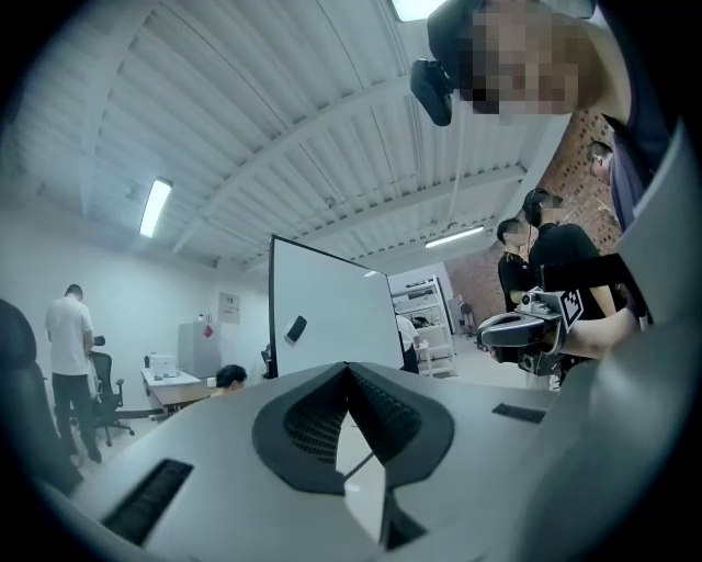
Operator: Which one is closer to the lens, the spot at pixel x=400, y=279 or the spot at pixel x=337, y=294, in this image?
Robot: That's the spot at pixel x=337, y=294.
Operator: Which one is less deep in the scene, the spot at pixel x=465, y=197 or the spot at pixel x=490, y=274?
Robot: The spot at pixel x=465, y=197, by the look of it.
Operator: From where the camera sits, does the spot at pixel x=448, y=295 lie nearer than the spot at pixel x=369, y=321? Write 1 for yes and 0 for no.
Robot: 0
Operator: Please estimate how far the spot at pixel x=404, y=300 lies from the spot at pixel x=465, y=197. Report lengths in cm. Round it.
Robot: Somewhere around 251 centimetres.
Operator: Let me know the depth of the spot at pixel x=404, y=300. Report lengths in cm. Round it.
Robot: Roughly 376 centimetres from the viewpoint.
